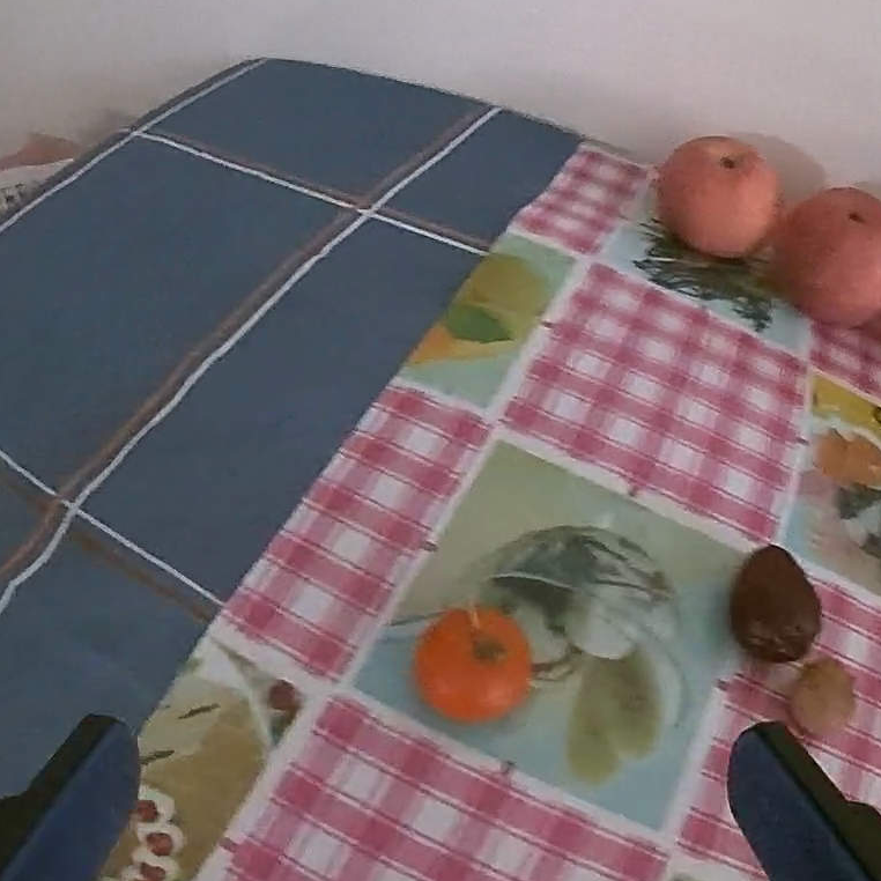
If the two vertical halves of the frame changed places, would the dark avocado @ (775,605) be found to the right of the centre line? no
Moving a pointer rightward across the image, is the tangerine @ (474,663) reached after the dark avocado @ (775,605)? no
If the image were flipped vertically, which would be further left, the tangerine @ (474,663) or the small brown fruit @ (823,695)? the tangerine
